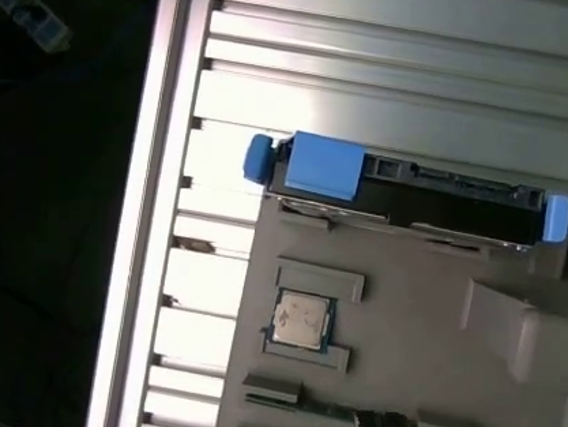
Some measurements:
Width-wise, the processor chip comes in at 3.4 centimeters.
